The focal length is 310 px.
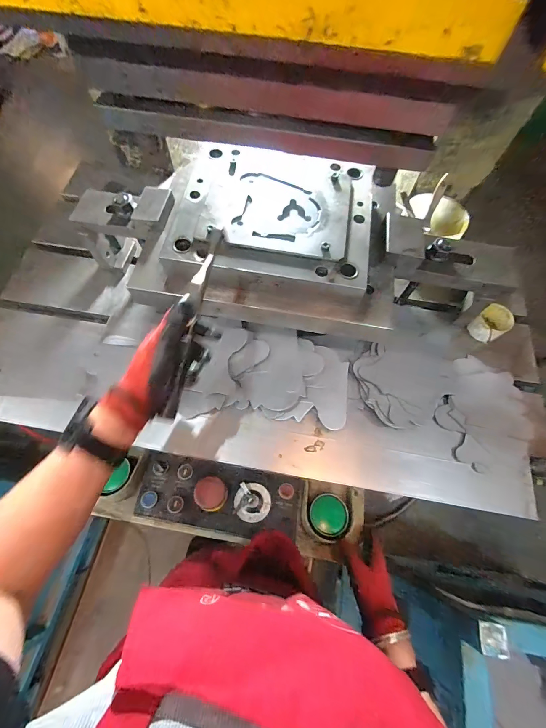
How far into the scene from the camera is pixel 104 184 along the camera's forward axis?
82.7 cm

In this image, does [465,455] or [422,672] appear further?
[465,455]

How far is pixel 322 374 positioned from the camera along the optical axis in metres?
0.566

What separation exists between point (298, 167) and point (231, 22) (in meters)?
0.451

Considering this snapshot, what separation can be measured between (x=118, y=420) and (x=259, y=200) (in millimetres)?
413

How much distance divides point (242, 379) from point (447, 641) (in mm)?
542

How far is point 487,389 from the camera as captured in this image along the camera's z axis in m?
0.595

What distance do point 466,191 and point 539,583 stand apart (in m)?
1.070

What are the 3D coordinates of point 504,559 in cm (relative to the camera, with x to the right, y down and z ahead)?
(72.8, 61.5, 98.4)

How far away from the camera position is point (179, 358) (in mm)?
374

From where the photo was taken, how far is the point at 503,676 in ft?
1.756

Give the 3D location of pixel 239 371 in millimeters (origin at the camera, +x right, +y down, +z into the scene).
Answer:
(-62, 13, 574)

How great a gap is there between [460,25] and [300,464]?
530 mm

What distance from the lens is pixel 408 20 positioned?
147 millimetres

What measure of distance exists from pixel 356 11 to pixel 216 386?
49.2 cm

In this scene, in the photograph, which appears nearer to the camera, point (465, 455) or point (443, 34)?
point (443, 34)

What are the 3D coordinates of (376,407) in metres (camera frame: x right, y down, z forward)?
(0.184, 0.078, 0.557)

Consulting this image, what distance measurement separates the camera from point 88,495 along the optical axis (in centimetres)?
31.3

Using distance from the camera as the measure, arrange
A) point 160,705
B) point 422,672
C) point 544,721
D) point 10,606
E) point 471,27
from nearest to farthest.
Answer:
point 471,27 < point 160,705 < point 10,606 < point 422,672 < point 544,721

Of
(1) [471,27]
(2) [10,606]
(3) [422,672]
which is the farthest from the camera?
(3) [422,672]

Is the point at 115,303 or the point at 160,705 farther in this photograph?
the point at 115,303

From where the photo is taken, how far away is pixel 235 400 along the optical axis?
1.872ft

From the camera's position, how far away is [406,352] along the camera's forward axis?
0.632 m
